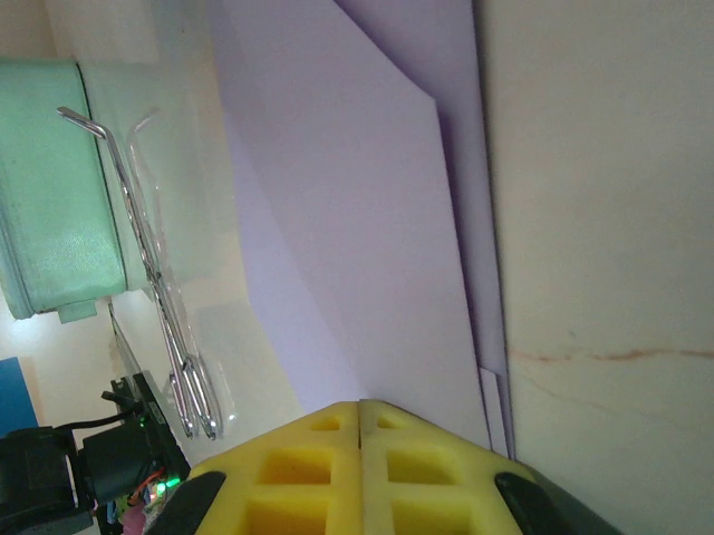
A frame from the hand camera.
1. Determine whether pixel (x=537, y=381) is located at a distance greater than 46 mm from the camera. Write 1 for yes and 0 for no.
1
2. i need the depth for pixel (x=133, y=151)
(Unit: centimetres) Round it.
Its depth is about 27 cm.
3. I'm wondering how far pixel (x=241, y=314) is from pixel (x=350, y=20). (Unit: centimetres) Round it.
Straight line: 11 cm.
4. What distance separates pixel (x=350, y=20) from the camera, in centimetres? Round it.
8 cm, roughly.
